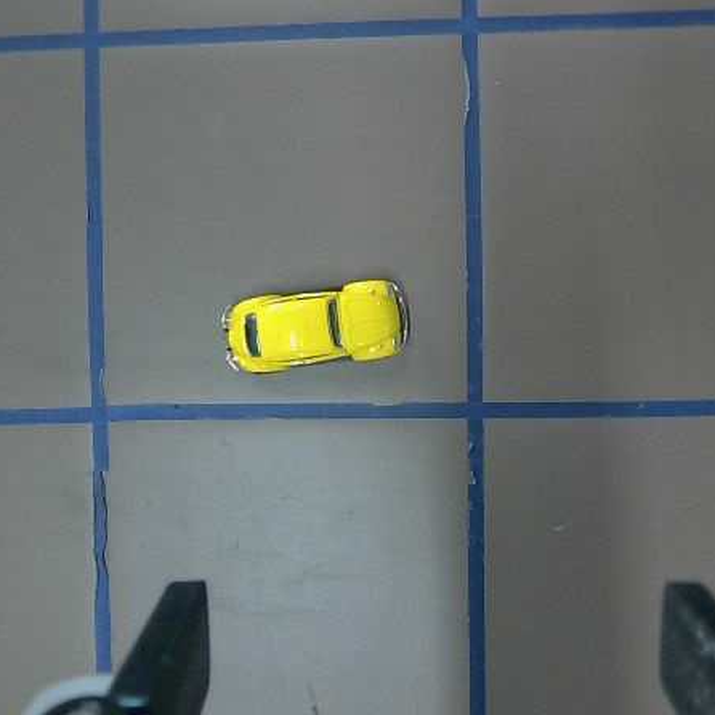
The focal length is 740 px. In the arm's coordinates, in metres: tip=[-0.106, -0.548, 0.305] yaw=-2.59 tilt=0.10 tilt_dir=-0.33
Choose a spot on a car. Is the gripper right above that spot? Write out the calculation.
Car: pixel (358, 321)
Where the gripper would land: (422, 409)
Gap right in the image ~ -0.038 m
Gap up in the image ~ 0.056 m
Image right, in the arm's axes = (cos(yaw), sin(yaw)) = (cos(-2.59), sin(-2.59)) = (-0.852, -0.524)
Image up, in the arm's axes = (-sin(yaw), cos(yaw)) = (0.524, -0.852)
Move = gap right * image right + gap up * image up = -0.038 * (-0.852, -0.524) + 0.056 * (0.524, -0.852) = (0.062, -0.028) m
New position = tip + move = (-0.106, -0.548) + (0.062, -0.028) = (-0.044, -0.576) m
Distance to move = sqrt(0.062**2 + (-0.028)**2) = 0.068 m
Lined up (within 0.02 m)? 0.068 >= 0.02, so no
